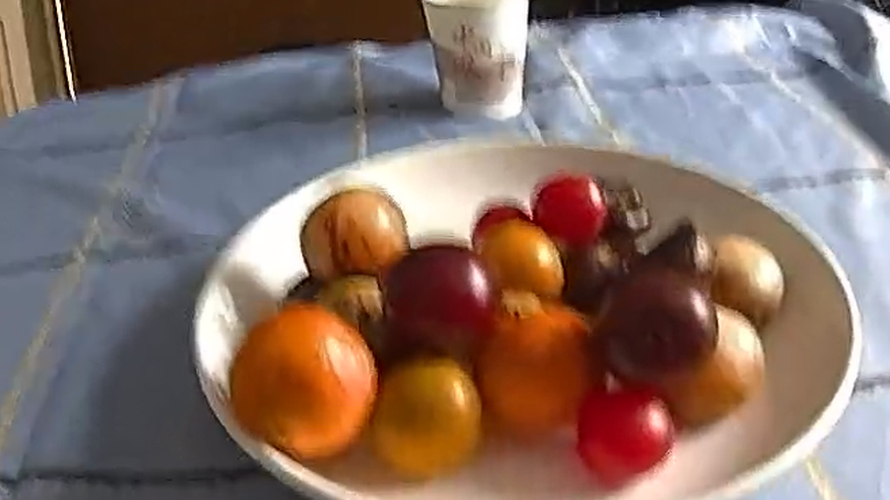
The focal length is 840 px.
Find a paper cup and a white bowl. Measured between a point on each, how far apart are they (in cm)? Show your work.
Paper cup: pixel (474, 11), depth: about 49.1 cm
White bowl: pixel (520, 495), depth: about 26.3 cm
Gap in the image plane: about 24.2 cm
Depth gap = 49.1 - 26.3 = 22.8 cm
Straight-line distance = sqrt(gap in the image plane^2 + depth gap^2) = sqrt(24.2^2 + 22.8^2) = 33.2 cm
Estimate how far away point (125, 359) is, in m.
0.360
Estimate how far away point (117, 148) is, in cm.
55.8
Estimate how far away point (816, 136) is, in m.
0.476
